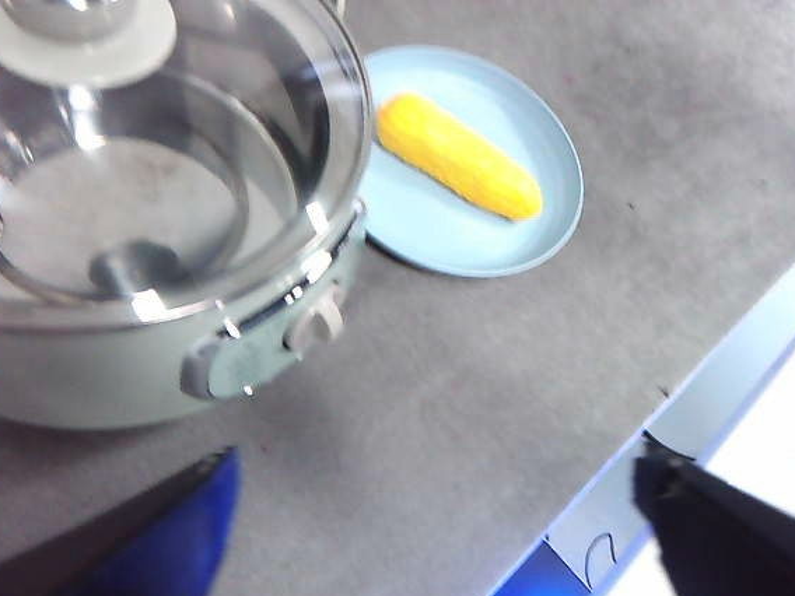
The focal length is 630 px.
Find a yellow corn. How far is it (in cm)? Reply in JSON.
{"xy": [456, 155], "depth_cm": 44.1}
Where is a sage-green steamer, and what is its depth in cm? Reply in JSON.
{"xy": [108, 370], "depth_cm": 25.1}
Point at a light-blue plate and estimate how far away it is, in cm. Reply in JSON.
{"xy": [442, 231], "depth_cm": 44.9}
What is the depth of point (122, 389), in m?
0.269
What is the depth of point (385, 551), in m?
0.355
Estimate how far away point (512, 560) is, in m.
0.373
